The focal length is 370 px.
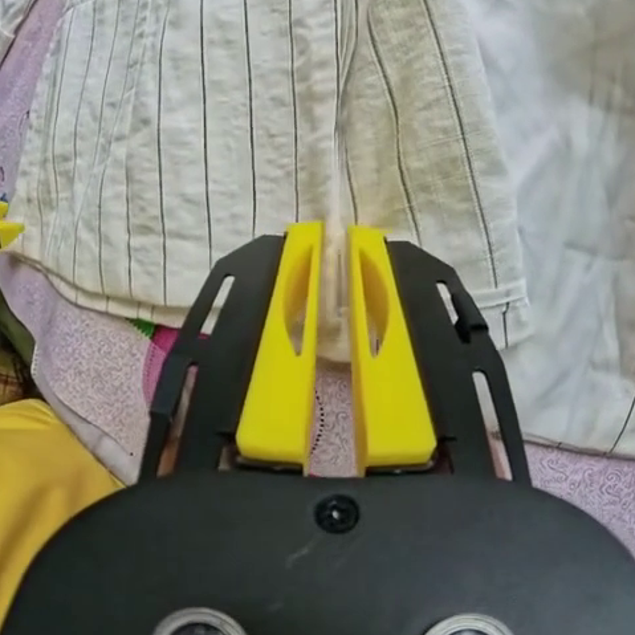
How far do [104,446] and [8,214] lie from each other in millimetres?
225

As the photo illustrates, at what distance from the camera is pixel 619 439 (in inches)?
5.45

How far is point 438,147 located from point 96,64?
25.5 centimetres

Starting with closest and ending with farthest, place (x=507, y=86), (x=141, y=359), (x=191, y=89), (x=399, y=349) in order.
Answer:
1. (x=399, y=349)
2. (x=507, y=86)
3. (x=191, y=89)
4. (x=141, y=359)

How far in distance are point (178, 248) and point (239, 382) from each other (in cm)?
14.1

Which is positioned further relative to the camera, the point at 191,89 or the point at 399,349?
the point at 191,89

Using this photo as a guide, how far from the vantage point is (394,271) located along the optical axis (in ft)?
0.319

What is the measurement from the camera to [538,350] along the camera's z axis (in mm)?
144

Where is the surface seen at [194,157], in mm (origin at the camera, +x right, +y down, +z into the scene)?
(-67, -82, 178)

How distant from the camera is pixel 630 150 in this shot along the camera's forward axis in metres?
0.115

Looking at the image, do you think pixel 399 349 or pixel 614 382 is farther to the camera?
pixel 614 382

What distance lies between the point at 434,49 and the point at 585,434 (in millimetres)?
185

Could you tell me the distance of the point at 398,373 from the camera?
0.077 meters

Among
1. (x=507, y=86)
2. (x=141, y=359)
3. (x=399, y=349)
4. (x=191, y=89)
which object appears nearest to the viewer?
(x=399, y=349)

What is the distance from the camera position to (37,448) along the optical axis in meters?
0.209

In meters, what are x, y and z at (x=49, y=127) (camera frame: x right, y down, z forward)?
(-0.221, -0.139, 0.229)

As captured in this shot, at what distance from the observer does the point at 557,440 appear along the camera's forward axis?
0.153m

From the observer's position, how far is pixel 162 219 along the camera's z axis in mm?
193

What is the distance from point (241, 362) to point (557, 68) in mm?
169

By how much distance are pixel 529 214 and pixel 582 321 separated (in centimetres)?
5.3

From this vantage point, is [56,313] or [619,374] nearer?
[619,374]

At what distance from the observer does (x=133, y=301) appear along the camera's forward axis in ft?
0.715

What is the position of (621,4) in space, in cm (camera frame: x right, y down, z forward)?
(13.0, -12.1, 8.4)
